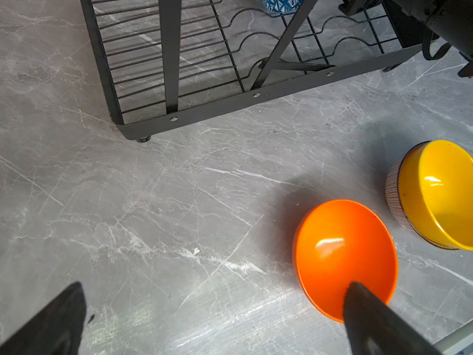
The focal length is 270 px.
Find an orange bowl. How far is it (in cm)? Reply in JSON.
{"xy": [343, 248], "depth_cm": 31.1}
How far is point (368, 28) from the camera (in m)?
0.40
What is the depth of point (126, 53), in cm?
34.6
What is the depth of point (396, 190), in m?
0.30
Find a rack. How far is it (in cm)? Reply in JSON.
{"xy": [195, 55], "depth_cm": 36.0}
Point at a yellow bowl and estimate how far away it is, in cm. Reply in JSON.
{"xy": [444, 189], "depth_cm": 32.7}
